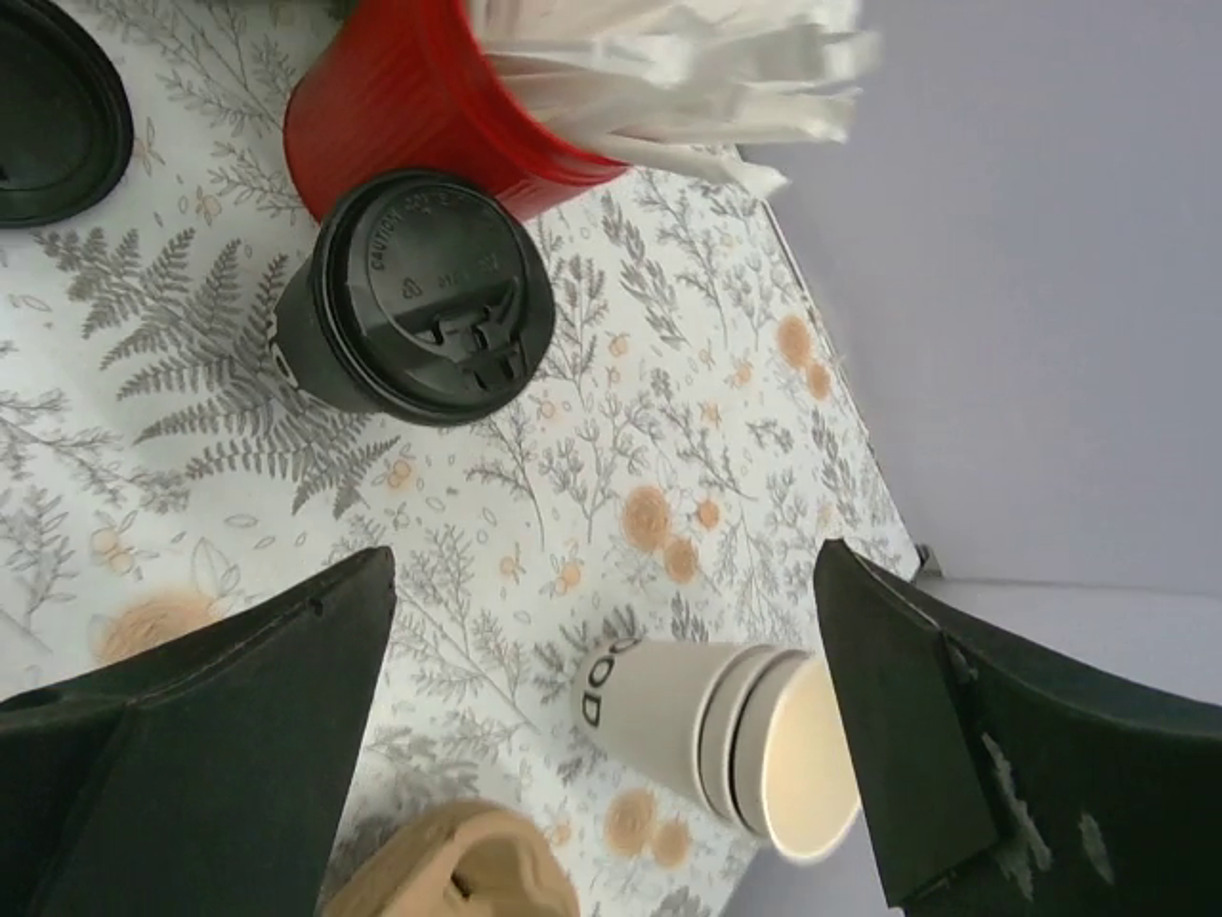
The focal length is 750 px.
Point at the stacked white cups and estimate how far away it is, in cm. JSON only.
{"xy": [707, 717], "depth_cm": 33.5}
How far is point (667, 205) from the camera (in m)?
0.490
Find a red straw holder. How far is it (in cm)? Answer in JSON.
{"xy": [411, 115], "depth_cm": 25.8}
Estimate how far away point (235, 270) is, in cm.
32.0
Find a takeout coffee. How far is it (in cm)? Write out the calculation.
Pixel: (411, 297)
Edge pixels: (315, 245), (536, 371)
Size in the image = sqrt((536 - 315)^2 + (371 - 245)^2) = 254 px
Real size: about 8.2 cm
Depth = focal length * real size / size in the image = 750 * 8.2 / 254 = 24.2 cm
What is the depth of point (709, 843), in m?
0.491
